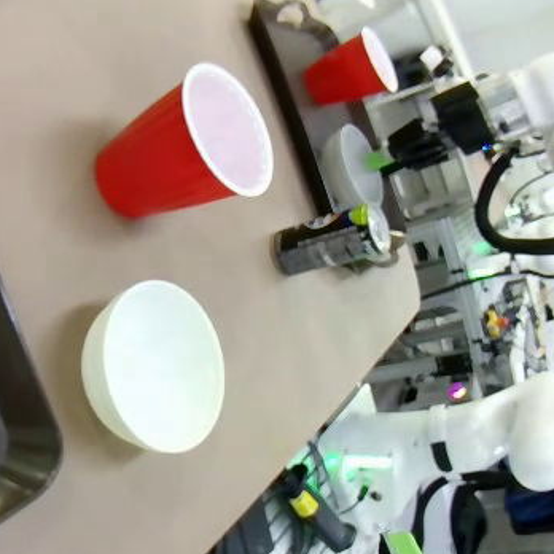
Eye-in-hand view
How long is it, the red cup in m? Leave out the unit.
0.126
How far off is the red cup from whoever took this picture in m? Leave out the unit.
0.351
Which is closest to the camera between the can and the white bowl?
white bowl
